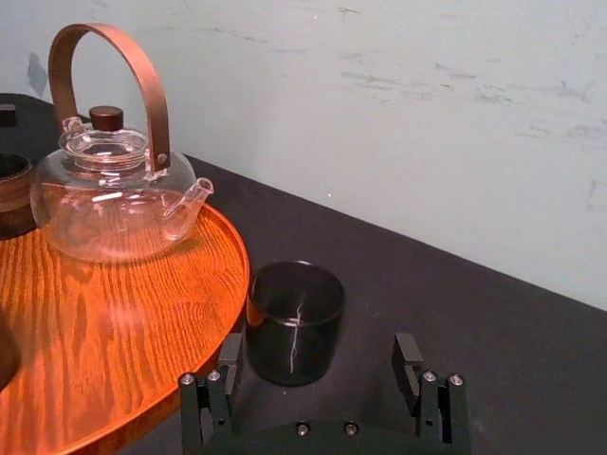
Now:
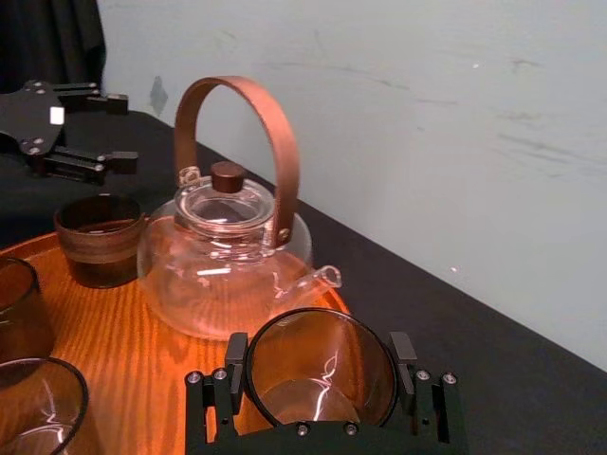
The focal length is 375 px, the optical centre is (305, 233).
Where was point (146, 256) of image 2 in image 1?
[40, 200]
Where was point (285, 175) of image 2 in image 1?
[152, 106]
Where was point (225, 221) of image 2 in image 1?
[109, 154]
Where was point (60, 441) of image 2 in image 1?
out of view
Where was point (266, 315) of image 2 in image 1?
[159, 232]
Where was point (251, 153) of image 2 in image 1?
[143, 120]
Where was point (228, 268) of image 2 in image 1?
[118, 193]
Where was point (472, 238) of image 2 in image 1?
[337, 164]
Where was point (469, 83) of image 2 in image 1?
[313, 32]
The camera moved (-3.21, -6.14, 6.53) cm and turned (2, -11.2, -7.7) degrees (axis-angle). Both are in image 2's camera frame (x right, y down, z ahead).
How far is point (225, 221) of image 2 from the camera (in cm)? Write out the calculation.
Match in image 1: (109, 154)
Lens distortion: small
Without the rotation = (109, 154) rotated by (-2, 11.2, 7.7) degrees = (206, 154)
Shift in y = 154 - 221 = -67 px
Pixels from centre = 154 - 233 = -79 px
Depth = (focal length × move down - pixels from centre × move ahead) / shift = (375 × (-6.14) - (-79) × 6.53) / (-67) = (-2302.5 - (-515.87)) / (-67) = -1786.63 / (-67) = 26.7 cm
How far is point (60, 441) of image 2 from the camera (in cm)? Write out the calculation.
Match in image 1: out of view, so can't triangulate
Depth ≈ 21.3 cm
